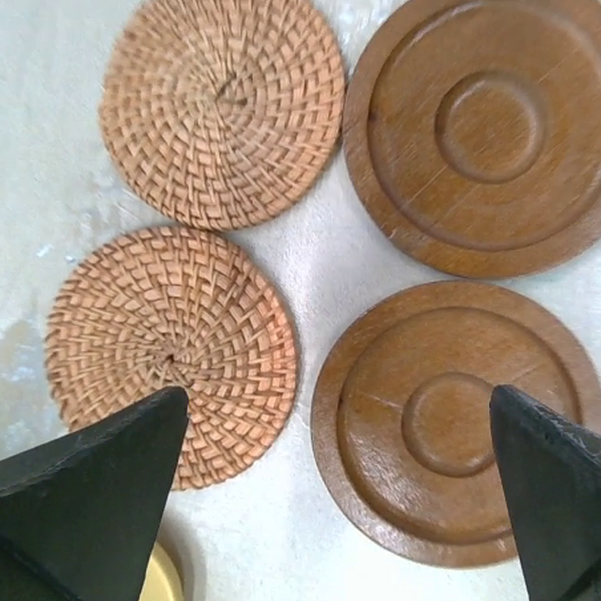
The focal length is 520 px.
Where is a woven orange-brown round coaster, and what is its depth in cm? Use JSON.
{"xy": [168, 306], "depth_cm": 20.7}
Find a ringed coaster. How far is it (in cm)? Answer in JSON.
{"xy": [499, 115], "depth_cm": 18.8}
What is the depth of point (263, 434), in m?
0.208
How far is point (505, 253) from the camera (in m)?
0.187
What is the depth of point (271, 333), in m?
0.204
